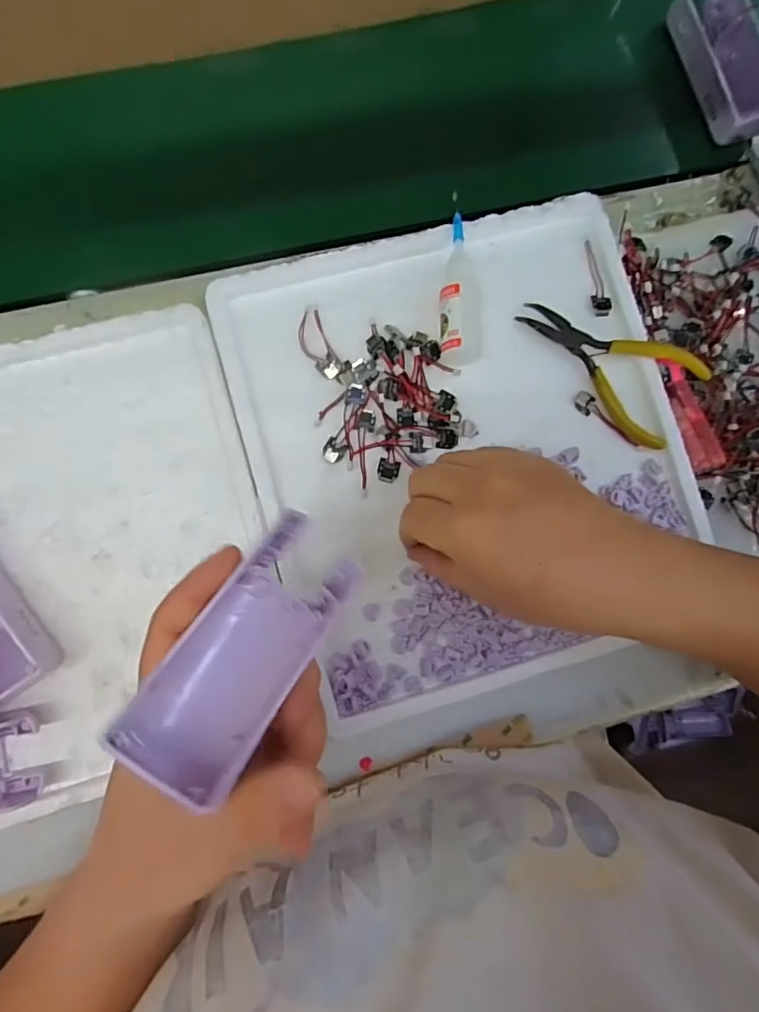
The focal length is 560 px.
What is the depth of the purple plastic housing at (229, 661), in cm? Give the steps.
Opposite edges: (307, 518), (122, 764)
Real size: about 11.8 cm
Size in pixels = sqrt((307 - 122)^2 + (764 - 518)^2) = 308 px
Distance from the camera = focal length * real size / size in pixels = 560 * 11.8 / 308 = 21.5 cm
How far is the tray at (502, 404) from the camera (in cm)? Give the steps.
Opposite edges: (467, 226), (596, 703)
Real size: about 29.1 cm
Size in pixels = sqrt((596 - 467)^2 + (703 - 226)^2) = 494 px
Distance from the camera = focal length * real size / size in pixels = 560 * 29.1 / 494 = 33.0 cm
